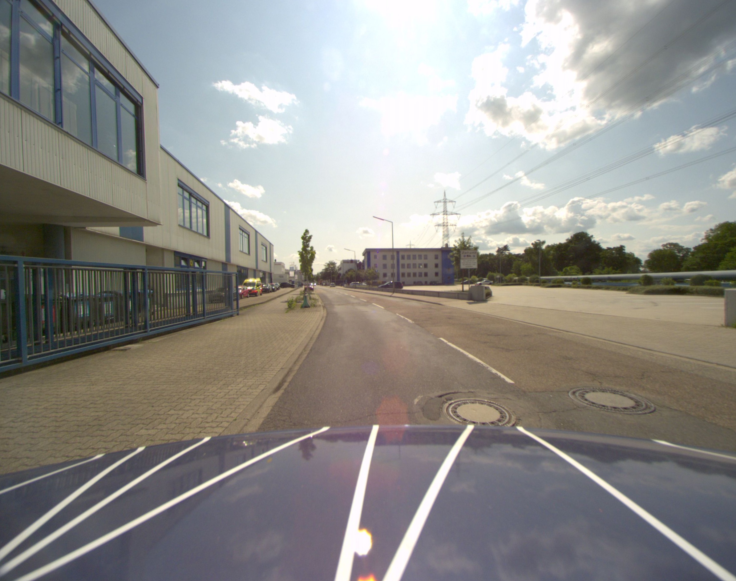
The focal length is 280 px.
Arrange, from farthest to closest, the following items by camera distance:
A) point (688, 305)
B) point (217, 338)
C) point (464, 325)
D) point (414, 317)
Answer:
point (688, 305), point (414, 317), point (464, 325), point (217, 338)

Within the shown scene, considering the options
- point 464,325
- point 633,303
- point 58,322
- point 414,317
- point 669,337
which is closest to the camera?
point 58,322

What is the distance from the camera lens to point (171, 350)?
7310 millimetres

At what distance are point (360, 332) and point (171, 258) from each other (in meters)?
17.7

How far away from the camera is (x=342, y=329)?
33.0 feet

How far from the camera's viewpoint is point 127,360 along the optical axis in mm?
6337

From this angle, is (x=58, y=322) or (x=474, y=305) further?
(x=474, y=305)

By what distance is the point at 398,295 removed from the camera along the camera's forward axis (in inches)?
1018

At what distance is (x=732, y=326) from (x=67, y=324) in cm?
1521

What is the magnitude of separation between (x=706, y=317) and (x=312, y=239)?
2458cm

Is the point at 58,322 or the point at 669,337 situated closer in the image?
the point at 58,322

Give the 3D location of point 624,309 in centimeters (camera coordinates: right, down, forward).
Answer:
(1065, 77, 1129)

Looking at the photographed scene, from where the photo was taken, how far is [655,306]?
1242 centimetres

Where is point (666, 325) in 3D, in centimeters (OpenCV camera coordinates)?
(837, 97, 760)

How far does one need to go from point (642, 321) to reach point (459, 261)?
13.2 meters

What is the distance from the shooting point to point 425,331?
8.66 meters

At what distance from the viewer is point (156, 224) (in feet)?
41.2

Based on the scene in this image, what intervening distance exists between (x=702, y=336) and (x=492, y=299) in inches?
481

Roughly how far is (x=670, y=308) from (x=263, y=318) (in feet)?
57.6

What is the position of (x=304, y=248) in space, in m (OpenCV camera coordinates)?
(-5.85, -3.90, 26.14)

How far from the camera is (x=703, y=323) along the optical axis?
25.1ft

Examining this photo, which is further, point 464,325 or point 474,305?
point 474,305

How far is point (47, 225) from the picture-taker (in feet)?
36.9
